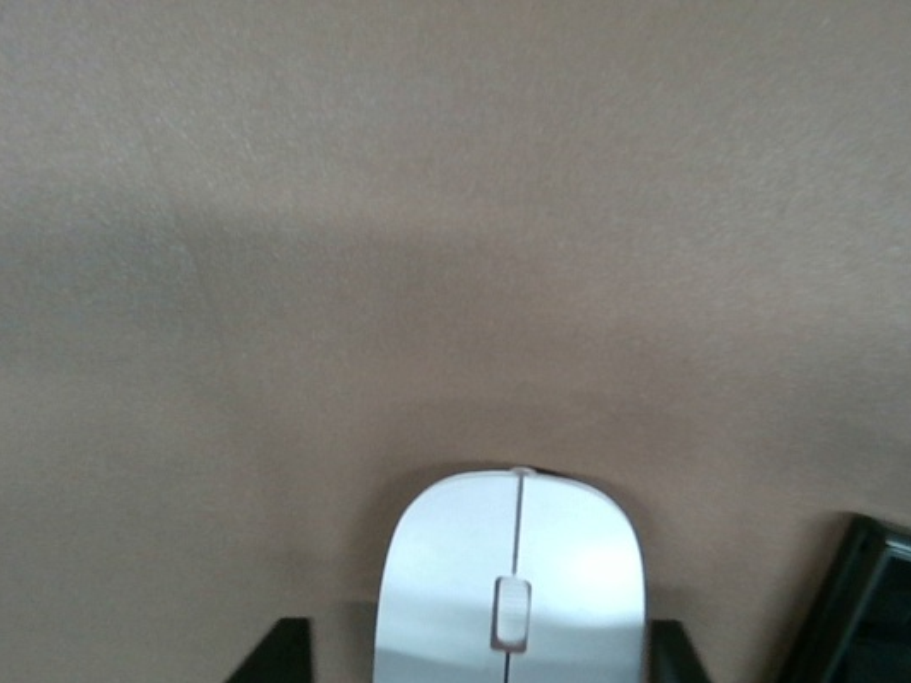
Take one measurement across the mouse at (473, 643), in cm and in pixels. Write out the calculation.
True size: about 5.3 cm
Endpoints: (376, 643), (641, 643)
Apparent size = 641 - 376 = 265 px
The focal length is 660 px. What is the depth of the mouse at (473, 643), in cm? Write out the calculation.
Depth = focal length * true size / apparent size = 660 * 5.3 / 265 = 13.2 cm
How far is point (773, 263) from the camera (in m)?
0.136
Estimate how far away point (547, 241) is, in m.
0.137
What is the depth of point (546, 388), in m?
0.144
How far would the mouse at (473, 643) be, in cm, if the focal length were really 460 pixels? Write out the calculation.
Depth = focal length * true size / apparent size = 460 * 5.3 / 265 = 9.2 cm
